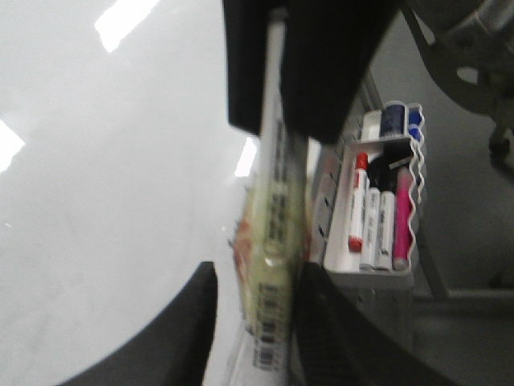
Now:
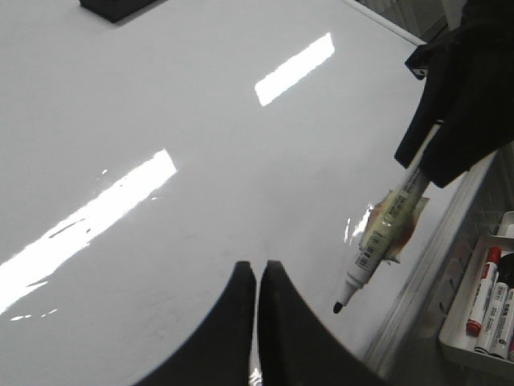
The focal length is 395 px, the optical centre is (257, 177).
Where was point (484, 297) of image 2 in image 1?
[360, 209]
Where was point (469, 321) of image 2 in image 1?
[350, 237]
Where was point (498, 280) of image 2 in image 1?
[369, 186]
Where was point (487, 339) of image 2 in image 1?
[370, 253]
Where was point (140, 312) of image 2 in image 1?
out of view
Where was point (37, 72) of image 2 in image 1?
out of view
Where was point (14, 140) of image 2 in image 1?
out of view
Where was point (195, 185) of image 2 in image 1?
out of view
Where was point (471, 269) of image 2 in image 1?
[343, 182]
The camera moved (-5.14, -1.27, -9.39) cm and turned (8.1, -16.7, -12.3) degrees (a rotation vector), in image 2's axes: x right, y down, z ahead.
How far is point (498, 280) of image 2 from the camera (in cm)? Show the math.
Match in image 1: (369, 186)
Lens distortion: small
With the camera's turn undone = (369, 186) rotated by (-8.1, 16.7, 12.3) degrees = (500, 289)
Parallax in y = 289 − 280 = 9 px, too small to triangulate
Depth ≈ 48.7 cm
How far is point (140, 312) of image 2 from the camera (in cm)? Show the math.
Match in image 1: out of view, so can't triangulate
Depth ≈ 25.9 cm
